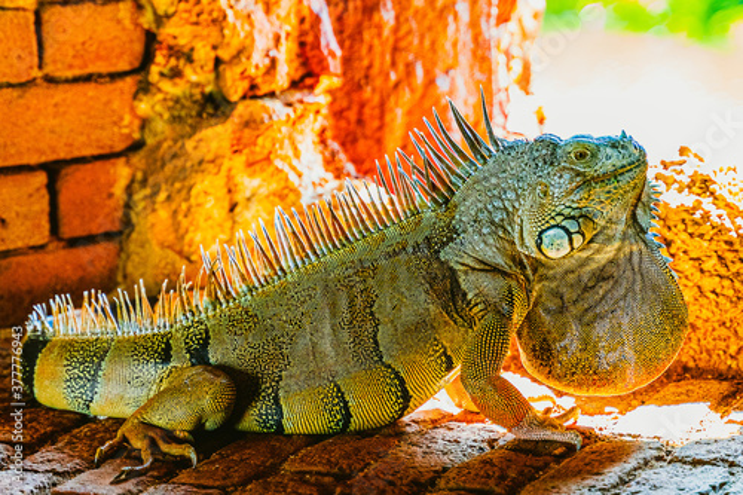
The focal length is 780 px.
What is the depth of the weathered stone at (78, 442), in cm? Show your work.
Edge pixels: (24, 469), (119, 419)
Physical size ≈ 41.9 cm
Size in pixels = √((119 − 24)² + (469 − 419)²) = 107 px
Depth = focal length × physical size ÷ size in pixels = 780 × 41.9 ÷ 107 = 305.4 cm
